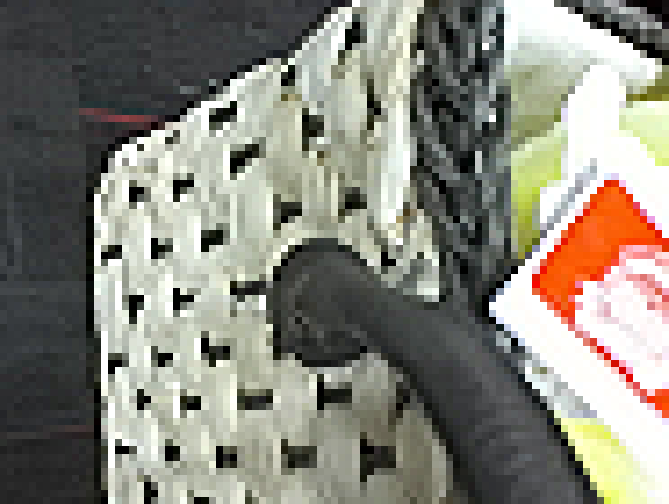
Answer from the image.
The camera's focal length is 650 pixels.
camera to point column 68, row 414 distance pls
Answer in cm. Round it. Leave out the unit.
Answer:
82
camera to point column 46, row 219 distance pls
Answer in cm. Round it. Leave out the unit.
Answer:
88
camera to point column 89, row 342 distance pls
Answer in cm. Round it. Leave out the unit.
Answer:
86
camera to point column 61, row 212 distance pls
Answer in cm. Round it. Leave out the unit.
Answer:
90
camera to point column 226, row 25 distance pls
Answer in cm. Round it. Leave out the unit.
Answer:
117
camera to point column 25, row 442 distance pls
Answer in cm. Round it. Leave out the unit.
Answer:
78
